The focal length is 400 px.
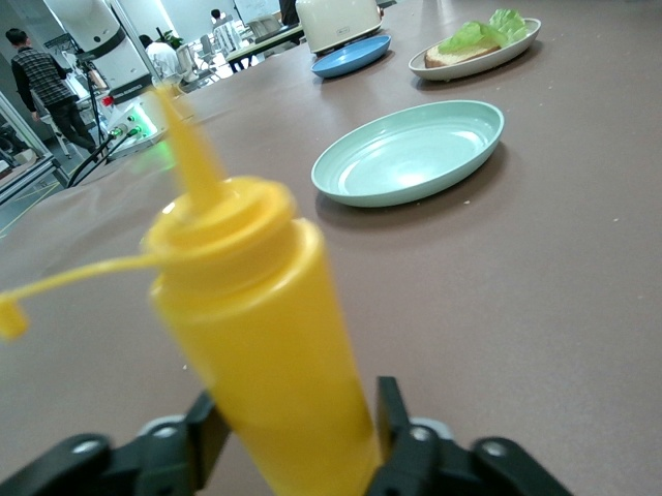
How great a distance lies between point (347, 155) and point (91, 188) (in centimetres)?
68.2

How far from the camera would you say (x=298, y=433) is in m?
0.110

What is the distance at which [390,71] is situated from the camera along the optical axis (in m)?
0.765

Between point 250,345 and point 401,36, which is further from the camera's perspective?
point 401,36

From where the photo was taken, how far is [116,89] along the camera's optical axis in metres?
1.029

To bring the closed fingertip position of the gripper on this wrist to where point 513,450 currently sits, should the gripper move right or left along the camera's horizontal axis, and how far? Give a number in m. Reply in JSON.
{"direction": "right", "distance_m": 0.058}

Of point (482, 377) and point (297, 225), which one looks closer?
point (297, 225)

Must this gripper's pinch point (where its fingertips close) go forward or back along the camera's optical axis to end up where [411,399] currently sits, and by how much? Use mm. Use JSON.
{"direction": "forward", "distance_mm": 44}

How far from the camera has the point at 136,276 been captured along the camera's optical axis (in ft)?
1.462

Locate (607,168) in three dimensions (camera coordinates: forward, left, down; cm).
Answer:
(30.0, -20.8, -6.1)

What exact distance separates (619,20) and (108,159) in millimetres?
1128

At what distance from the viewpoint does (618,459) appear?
0.156 metres

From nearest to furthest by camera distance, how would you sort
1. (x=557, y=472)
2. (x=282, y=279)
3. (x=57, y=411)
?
1. (x=282, y=279)
2. (x=557, y=472)
3. (x=57, y=411)

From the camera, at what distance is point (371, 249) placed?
0.327 metres

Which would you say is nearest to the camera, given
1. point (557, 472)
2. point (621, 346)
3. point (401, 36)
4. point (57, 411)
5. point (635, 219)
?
point (557, 472)

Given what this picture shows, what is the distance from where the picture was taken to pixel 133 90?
104.7cm

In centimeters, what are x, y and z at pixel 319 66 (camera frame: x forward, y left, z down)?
(99.2, 3.6, -45.6)

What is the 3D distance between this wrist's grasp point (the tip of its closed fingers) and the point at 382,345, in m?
0.089

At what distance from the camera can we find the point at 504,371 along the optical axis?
0.660 ft

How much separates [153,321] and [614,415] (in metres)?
0.339

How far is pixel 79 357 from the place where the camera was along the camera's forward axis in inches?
13.96

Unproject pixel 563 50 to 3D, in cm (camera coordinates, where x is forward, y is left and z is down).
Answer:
(53.7, -31.2, -27.1)

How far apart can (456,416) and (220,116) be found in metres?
0.979

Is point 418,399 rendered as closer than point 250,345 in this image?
No

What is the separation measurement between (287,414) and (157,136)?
1123 mm

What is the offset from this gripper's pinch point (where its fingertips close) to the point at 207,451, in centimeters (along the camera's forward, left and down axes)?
(-3.7, 2.9, 0.5)

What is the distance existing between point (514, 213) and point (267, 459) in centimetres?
25.2
